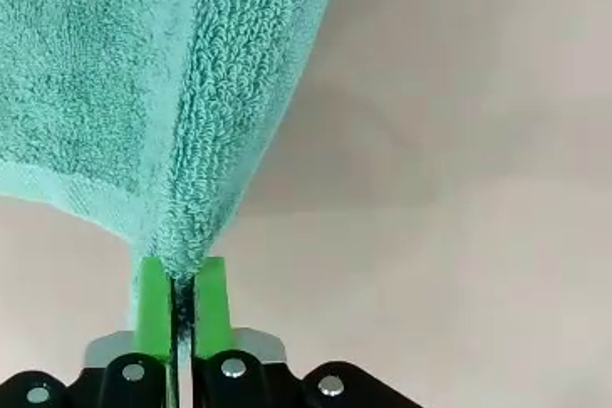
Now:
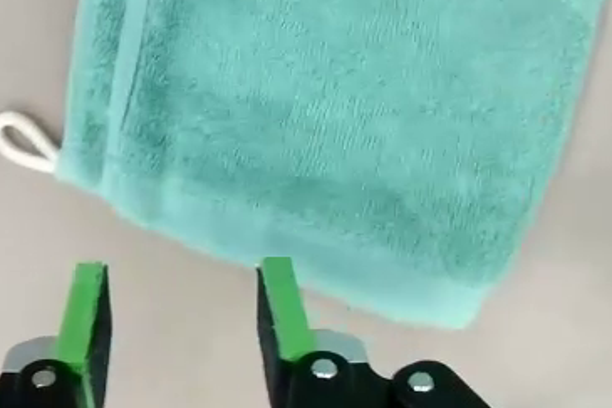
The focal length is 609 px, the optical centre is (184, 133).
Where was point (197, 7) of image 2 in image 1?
out of view
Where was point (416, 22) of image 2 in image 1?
out of view
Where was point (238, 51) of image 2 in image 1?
out of view
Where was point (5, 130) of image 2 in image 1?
out of view
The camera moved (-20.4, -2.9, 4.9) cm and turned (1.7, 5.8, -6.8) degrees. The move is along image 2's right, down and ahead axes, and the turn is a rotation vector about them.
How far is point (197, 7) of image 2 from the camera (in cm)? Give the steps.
Match in image 1: out of view, so can't triangulate
Depth by eye ≈ 20.8 cm
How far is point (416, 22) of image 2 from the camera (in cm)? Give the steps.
Match in image 1: out of view, so can't triangulate
Depth by eye ≈ 19.4 cm
